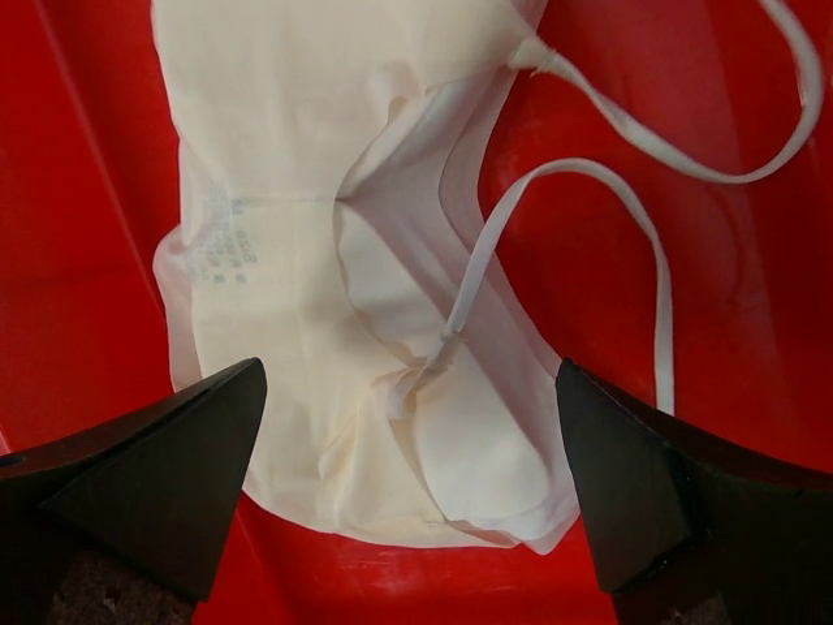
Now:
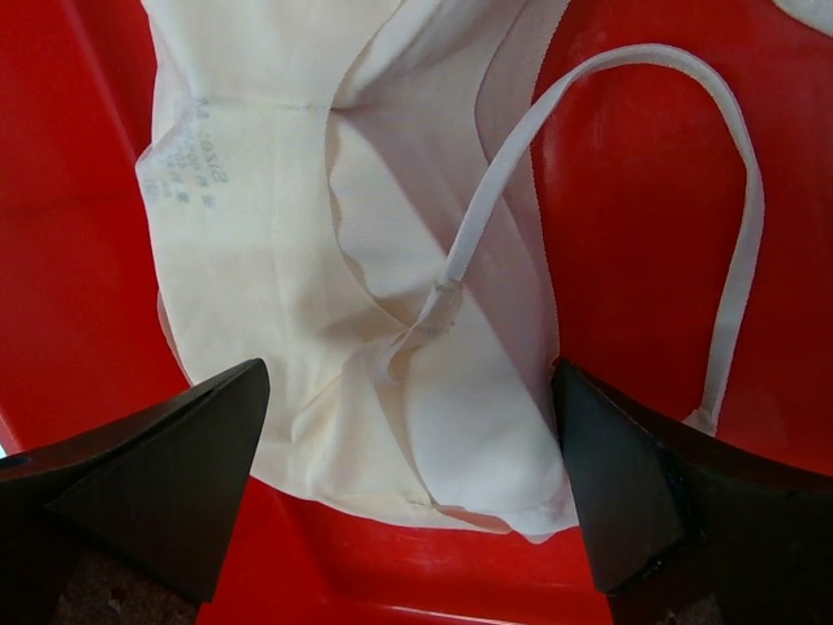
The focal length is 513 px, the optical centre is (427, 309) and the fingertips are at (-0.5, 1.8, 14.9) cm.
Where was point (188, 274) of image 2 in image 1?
[223, 340]
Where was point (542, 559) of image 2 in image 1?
[491, 570]
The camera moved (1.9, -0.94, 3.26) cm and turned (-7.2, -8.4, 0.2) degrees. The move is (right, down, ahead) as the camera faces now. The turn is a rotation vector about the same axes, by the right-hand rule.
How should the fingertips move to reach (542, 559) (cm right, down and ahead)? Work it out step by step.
Match in image 1: (491, 570)
Lens distortion: small
Corrected for the turn = (491, 570) rotated by (7.2, 8.4, -0.2) degrees = (565, 499)
Disparity in y = 499 - 559 = -60 px
Pixels from centre = 499 - 309 = 190 px
Depth = (focal length × move down - pixels from centre × move ahead) / disparity = (513 × (-0.94) - 190 × 3.26) / (-60) = (-482.22 - 619.4) / (-60) = -1101.62 / (-60) = 18.4 cm
Right of the camera = (x - centre x) × depth / focal length = (542 - 427) × 18.4 / 513 = 4.1 cm
Down from the camera = (y - centre y) × depth / focal length = (559 - 309) × 18.4 / 513 = 9.0 cm
Offset = (right, down, depth) - fingertips = (4.1, 9.0, 18.4) - (-0.5, 1.8, 14.9) = (4.6, 7.2, 3.5) cm
Is that point where the fingertips would close? no
